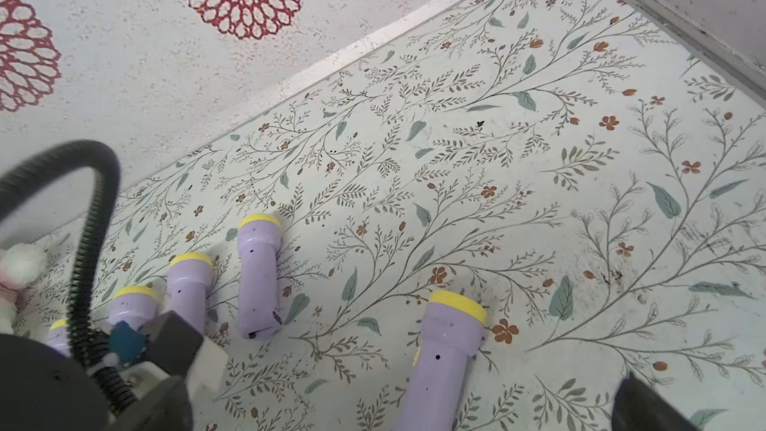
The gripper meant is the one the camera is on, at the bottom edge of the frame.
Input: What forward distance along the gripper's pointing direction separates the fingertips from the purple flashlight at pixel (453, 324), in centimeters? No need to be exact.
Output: about 17 centimeters
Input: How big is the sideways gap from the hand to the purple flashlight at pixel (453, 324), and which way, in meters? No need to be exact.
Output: right by 0.03 meters
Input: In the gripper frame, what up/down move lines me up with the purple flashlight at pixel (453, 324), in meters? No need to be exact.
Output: down by 0.15 meters
